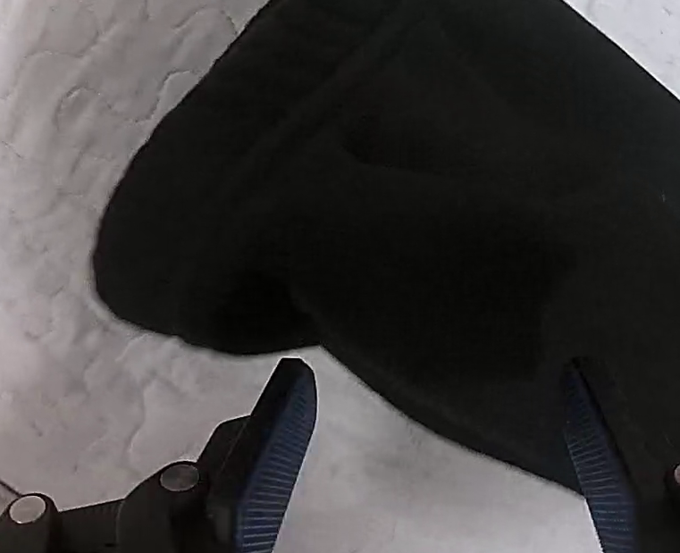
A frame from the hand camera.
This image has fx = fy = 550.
Input: Please report the distance between the lens and the point at (292, 88).
Output: 13.5cm
Input: How far does the camera sit from the point at (112, 479)?
Output: 15.4cm
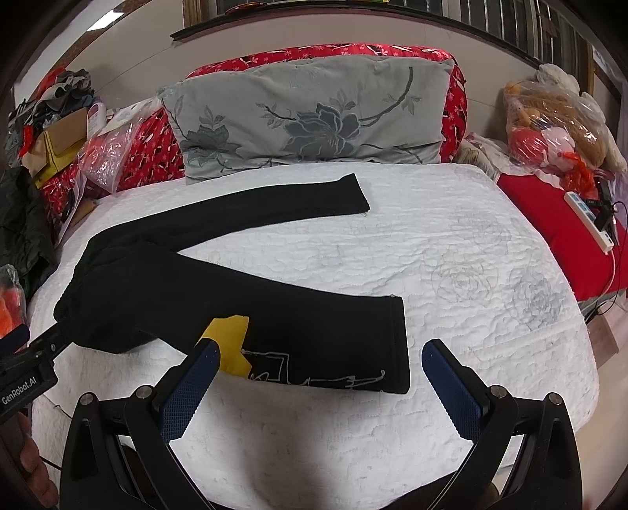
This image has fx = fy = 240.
Input: Please report the distance between the lens and the point at (205, 207).
Output: 35.9cm
Input: How far does the camera sit from the point at (395, 297)?
Output: 23.8cm
